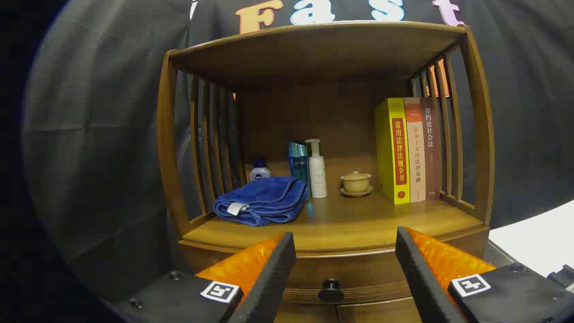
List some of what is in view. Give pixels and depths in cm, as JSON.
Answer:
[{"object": "drawer", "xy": [340, 274], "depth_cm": 30.9}, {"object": "cabinet", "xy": [324, 231], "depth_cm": 38.5}, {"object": "plush cloth towel", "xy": [261, 200], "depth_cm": 45.8}]

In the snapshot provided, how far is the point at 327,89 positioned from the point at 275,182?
0.363 meters

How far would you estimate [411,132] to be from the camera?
1.447 feet

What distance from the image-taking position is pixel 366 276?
30.0 centimetres

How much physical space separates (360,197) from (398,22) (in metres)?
0.484

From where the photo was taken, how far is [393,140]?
0.454 metres

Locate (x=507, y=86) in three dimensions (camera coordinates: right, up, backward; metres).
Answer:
(1.100, 0.435, -0.654)

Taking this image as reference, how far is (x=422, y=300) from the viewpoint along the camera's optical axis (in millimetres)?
66

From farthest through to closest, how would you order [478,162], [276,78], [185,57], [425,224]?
[276,78] > [185,57] > [425,224] > [478,162]

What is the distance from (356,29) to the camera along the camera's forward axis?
0.991 feet

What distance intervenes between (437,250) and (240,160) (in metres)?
0.645

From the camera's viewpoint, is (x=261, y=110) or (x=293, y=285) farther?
(x=261, y=110)

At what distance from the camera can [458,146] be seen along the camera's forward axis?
336mm

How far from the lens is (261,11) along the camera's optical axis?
1.020 meters

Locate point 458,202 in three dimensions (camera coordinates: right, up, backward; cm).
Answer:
(33.7, -10.6, -34.6)

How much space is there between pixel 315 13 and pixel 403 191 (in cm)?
111.2

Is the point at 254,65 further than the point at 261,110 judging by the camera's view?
No

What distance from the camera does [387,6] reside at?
84.4 cm
